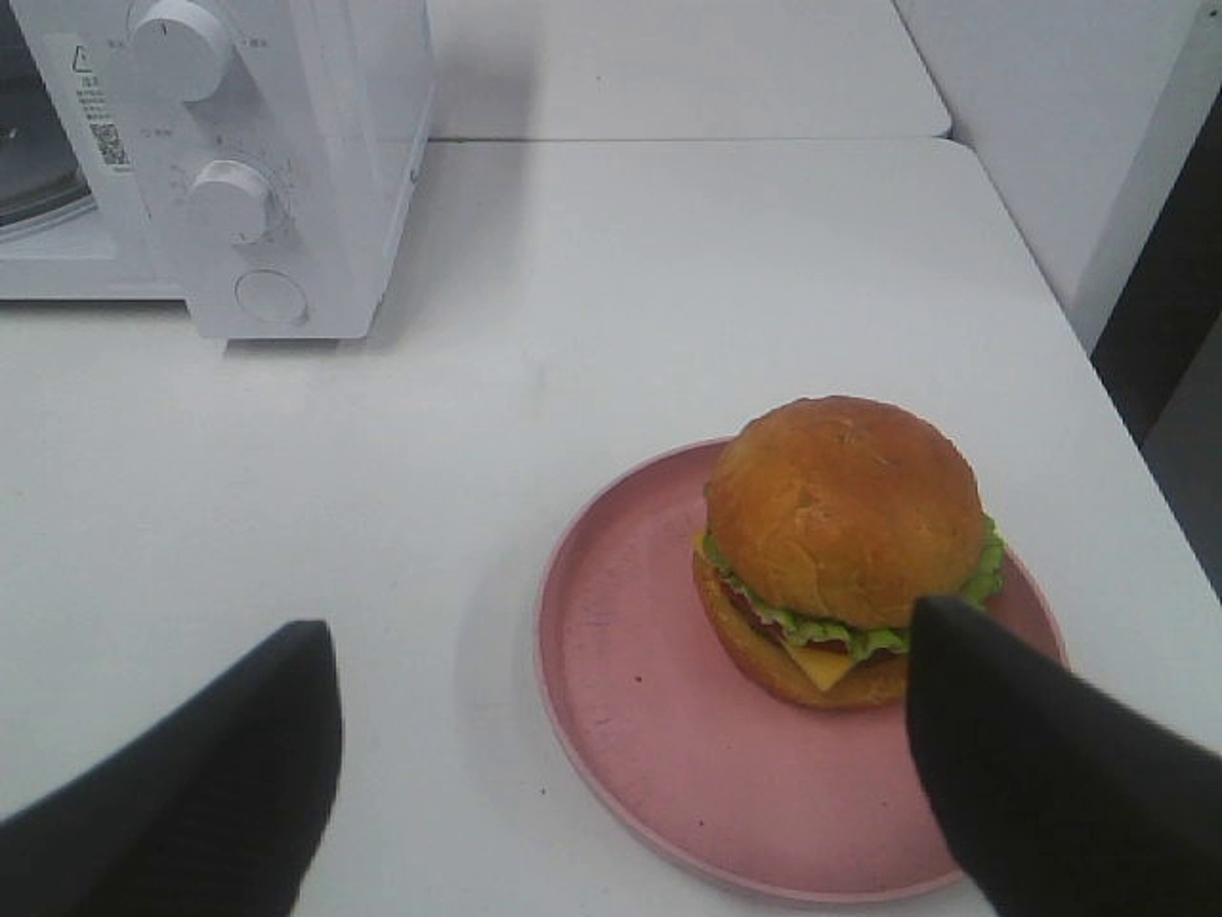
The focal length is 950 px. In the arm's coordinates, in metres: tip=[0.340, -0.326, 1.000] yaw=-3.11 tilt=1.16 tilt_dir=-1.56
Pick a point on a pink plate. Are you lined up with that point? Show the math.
Pink plate: at (631, 709)
Spot straight below the gripper: below the picture
Gap right in the picture ~ 0.023 m
Gap up in the picture ~ 0.137 m
Picture right, in the arm's axes = (cos(yaw), sin(yaw)) = (cos(-3.11), sin(-3.11)) = (-1.000, -0.032)
Picture up, in the arm's axes = (-sin(yaw), cos(yaw)) = (0.032, -1.000)
Move = gap right * picture right + gap up * picture up = 0.023 * (-1.000, -0.032) + 0.137 * (0.032, -1.000) = (-0.019, -0.138) m
Target = tip + move = (0.340, -0.326) + (-0.019, -0.138) = (0.321, -0.464) m
Length of the move = sqrt((-0.019)**2 + (-0.138)**2) = 0.139 m
Lined up (within 0.02 m)? 0.139 >= 0.02, so no
